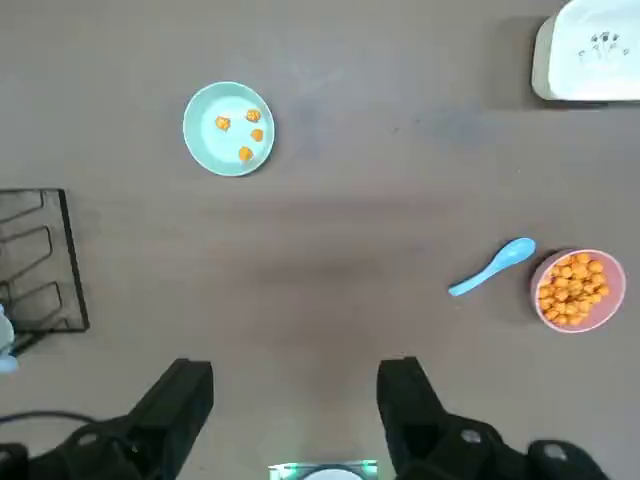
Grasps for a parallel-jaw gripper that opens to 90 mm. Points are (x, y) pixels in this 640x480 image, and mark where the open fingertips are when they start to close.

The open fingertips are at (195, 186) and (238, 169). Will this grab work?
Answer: No

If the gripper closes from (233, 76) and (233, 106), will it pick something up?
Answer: Yes

